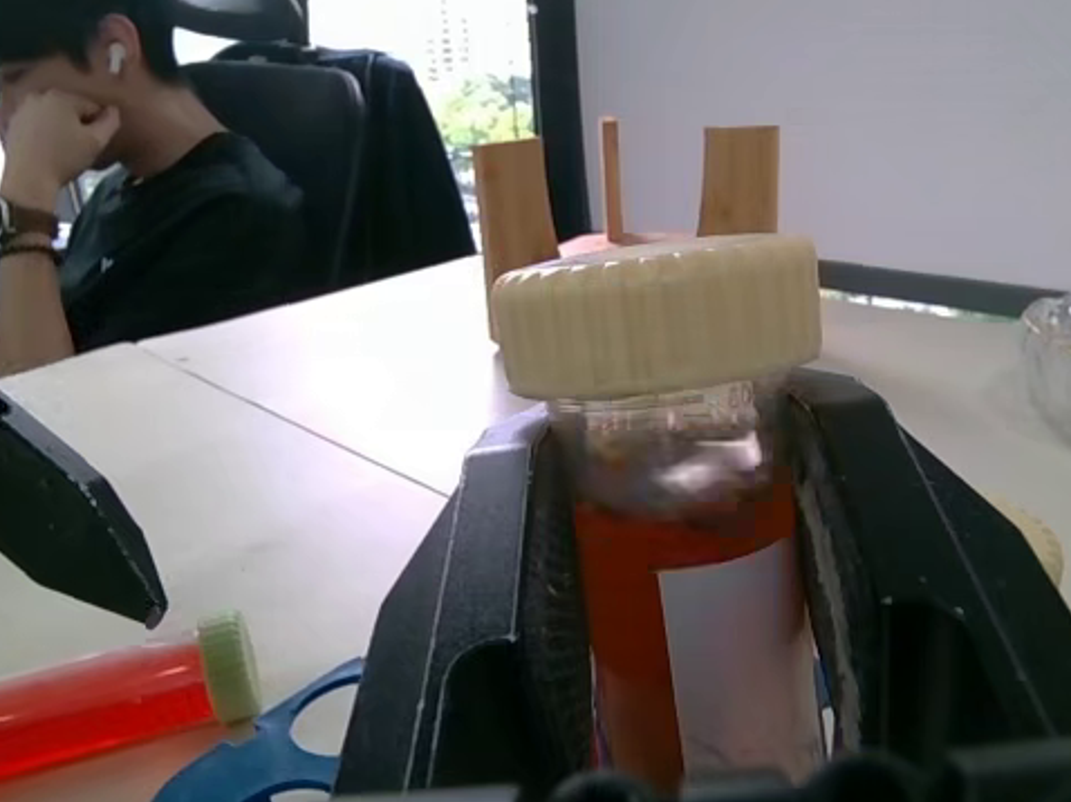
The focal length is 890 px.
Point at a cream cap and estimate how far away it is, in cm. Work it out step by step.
Position in the image: (662, 316)
Endpoints: (499, 340), (819, 294)
Size in the image = √((819 - 499)² + (340 - 294)²) = 323 px
Real size ≈ 3.0 cm
Distance from the camera = focal length · real size / size in the image = 890 · 3.0 / 323 = 8.3 cm
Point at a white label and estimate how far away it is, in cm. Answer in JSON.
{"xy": [738, 619], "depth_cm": 8.8}
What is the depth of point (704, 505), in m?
0.086
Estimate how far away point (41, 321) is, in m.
0.860
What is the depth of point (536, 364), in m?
0.082
